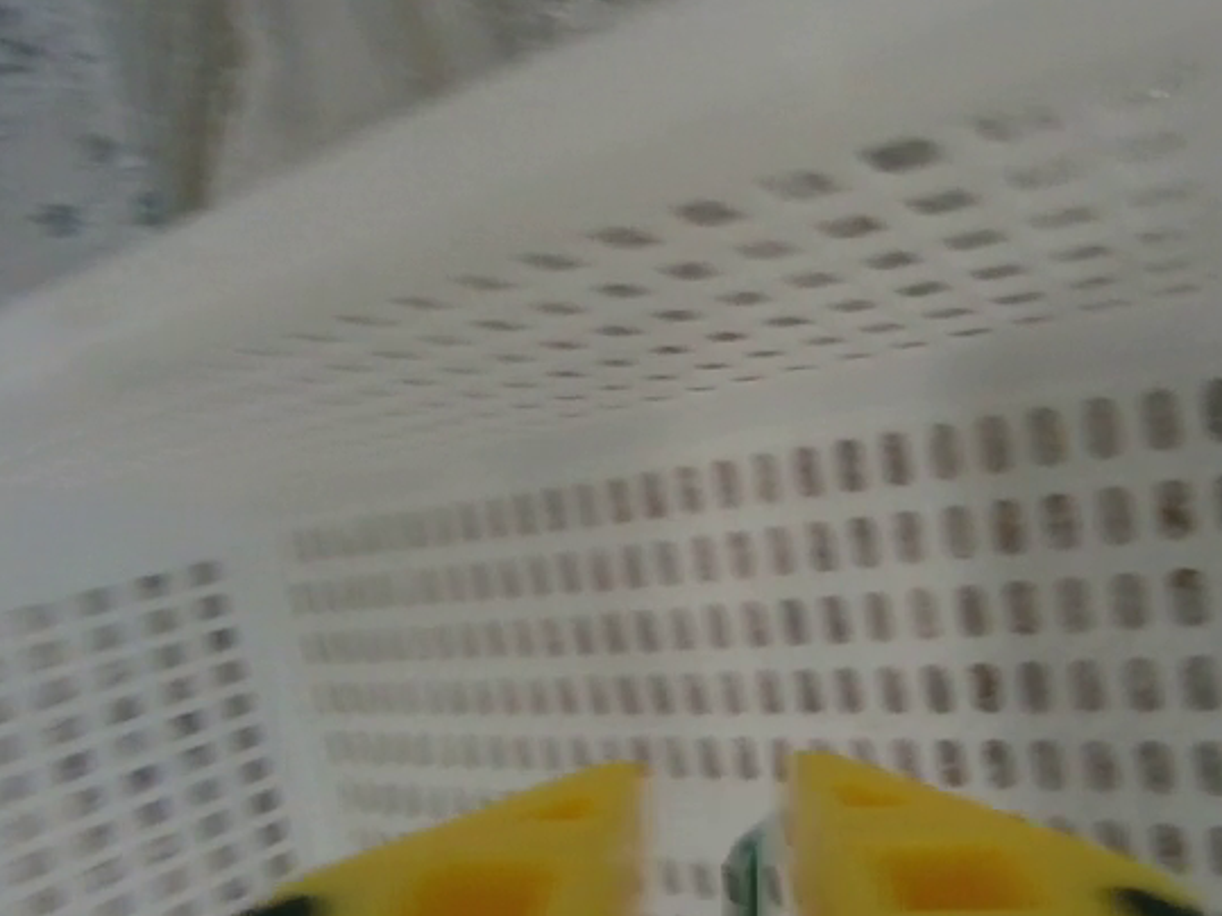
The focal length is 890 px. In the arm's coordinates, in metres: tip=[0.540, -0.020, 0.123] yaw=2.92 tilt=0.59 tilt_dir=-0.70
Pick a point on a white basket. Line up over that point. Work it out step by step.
White basket: at (876, 357)
Going straight down, the gripper lands at: (959, 566)
Error right in the image ~ -0.014 m
Error up in the image ~ 0.041 m
Image right, in the arm's axes = (cos(yaw), sin(yaw)) = (cos(2.92), sin(2.92)) = (-0.976, 0.220)
Image up, in the arm's axes = (-sin(yaw), cos(yaw)) = (-0.220, -0.976)
Move = error right * image right + error up * image up = -0.014 * (-0.976, 0.220) + 0.041 * (-0.220, -0.976) = (0.005, -0.043) m
Goal = tip + move = (0.540, -0.020) + (0.005, -0.043) = (0.545, -0.063) m
Distance to move = sqrt(0.005**2 + (-0.043)**2) = 0.043 m
Already lined up (within 0.02 m)? 0.043 >= 0.02, so no
